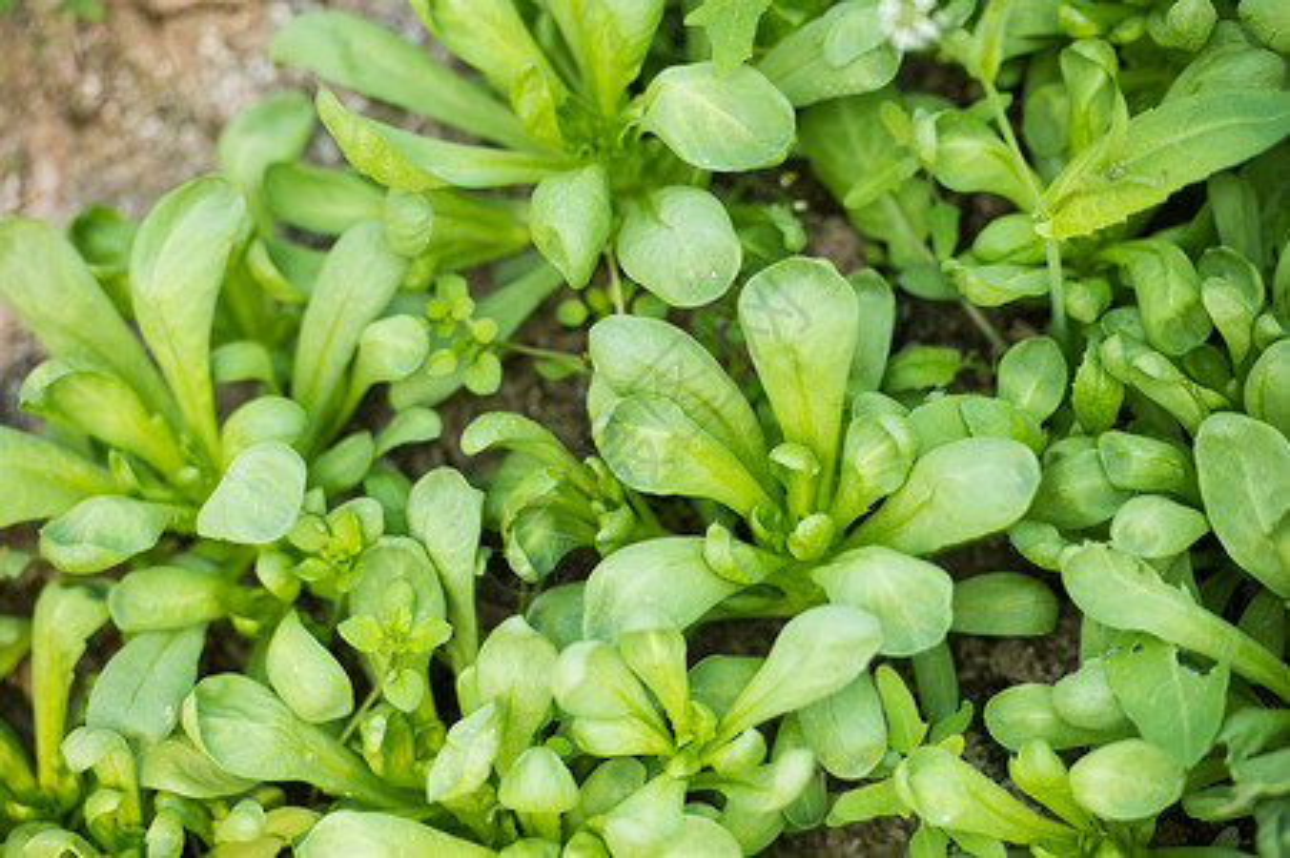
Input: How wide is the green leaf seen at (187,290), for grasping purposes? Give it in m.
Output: 0.021 m
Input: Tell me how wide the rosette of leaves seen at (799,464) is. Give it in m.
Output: 0.096 m
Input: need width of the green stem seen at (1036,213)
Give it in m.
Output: 0.003 m
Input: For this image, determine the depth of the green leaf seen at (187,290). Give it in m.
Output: 0.486 m
